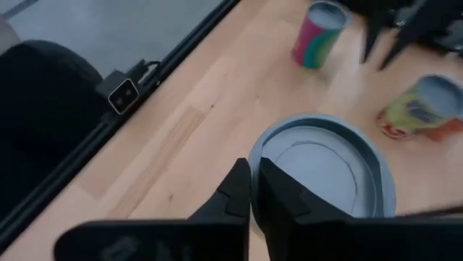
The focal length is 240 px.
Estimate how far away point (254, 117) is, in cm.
36.0
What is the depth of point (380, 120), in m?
0.361
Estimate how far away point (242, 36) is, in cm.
43.1
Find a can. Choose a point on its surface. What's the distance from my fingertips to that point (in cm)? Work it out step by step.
Where the fingertips would meet: at (253, 170), depth ≈ 10.9 cm
Can: at (325, 22), depth ≈ 34.5 cm
Forward = object depth - fingertip depth = 34.5 - 10.9 = 23.6 cm
Right of the fingertips ≈ 13.1 cm
Down from the fingertips ≈ -17.8 cm
Distance = sqrt(forward^2 + right^2 + down^2) = sqrt(23.6^2 + 13.1^2 + (-17.8)^2) = 32.3 cm
